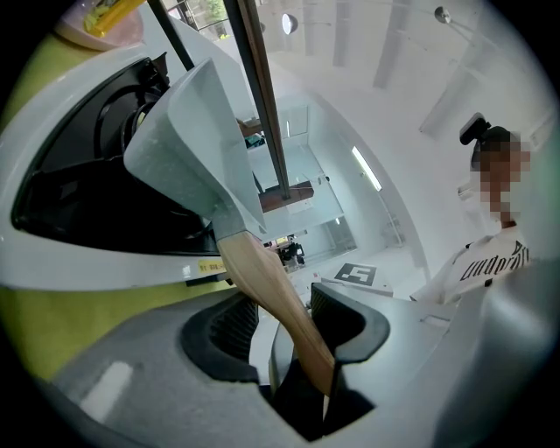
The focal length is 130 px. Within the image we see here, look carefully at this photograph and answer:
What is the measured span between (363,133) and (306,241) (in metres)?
5.74

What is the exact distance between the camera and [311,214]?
341.4 centimetres

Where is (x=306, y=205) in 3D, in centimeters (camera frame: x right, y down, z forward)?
(61.3, -37.4, 348.3)

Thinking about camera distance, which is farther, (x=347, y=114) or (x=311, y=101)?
(x=311, y=101)

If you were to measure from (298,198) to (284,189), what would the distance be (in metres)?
0.30

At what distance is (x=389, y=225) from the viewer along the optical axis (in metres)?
2.77

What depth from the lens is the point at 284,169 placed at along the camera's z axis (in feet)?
2.97

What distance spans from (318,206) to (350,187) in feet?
3.40

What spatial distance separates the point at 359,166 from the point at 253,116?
2844 mm

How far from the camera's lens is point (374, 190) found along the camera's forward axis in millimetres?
3027

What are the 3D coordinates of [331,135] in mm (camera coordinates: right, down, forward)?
(1465, -2602, 3551)

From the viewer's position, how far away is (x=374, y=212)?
309.2 centimetres

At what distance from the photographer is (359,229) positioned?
3109mm

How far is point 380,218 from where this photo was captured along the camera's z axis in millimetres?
3043

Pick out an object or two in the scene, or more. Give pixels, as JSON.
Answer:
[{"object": "ceiling", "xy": [402, 95]}, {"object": "long strip light", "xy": [366, 169]}]

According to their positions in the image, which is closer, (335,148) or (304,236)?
(335,148)

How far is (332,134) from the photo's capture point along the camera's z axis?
347.9 cm

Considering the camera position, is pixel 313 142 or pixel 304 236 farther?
pixel 304 236
